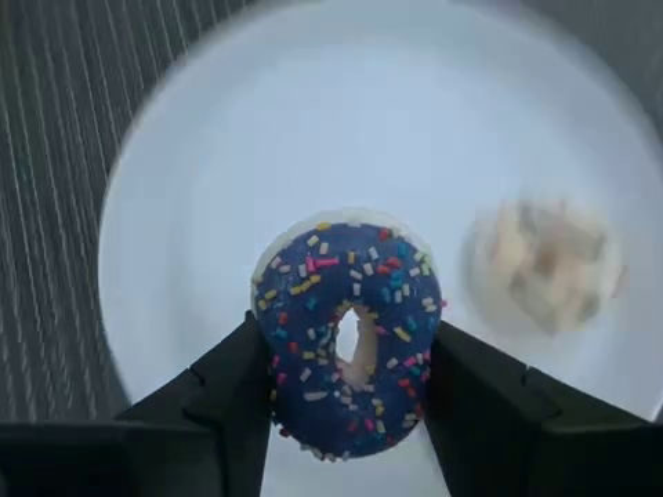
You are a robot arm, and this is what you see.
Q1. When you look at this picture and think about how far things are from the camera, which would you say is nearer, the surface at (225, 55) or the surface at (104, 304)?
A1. the surface at (104, 304)

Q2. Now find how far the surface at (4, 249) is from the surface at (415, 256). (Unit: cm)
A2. about 16cm

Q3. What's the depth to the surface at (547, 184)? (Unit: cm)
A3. about 18cm

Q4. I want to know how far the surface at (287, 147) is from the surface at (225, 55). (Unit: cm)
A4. about 4cm

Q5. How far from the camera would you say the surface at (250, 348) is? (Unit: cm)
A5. about 8cm

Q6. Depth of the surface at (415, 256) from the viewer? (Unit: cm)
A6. about 9cm

